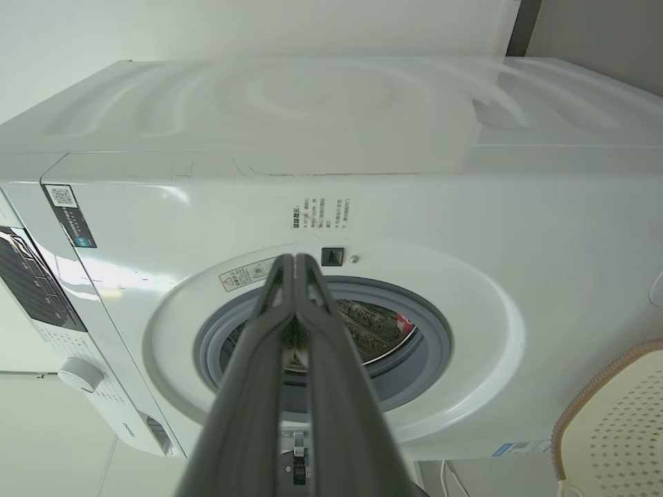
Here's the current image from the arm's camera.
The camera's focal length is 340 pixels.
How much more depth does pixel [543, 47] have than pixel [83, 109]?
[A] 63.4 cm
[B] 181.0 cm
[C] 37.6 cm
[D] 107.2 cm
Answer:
C
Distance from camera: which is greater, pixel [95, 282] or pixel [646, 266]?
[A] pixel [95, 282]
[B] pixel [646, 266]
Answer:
B
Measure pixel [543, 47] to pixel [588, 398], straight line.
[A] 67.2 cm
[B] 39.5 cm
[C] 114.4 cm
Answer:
A
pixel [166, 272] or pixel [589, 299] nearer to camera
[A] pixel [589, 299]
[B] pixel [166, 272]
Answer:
B
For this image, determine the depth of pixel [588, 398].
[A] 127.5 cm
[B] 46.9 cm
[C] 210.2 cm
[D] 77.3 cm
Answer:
B
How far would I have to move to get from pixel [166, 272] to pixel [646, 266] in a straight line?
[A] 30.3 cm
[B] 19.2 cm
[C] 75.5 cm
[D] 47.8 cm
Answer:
D
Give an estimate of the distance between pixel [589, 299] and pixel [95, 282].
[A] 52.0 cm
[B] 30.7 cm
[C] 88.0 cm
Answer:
A
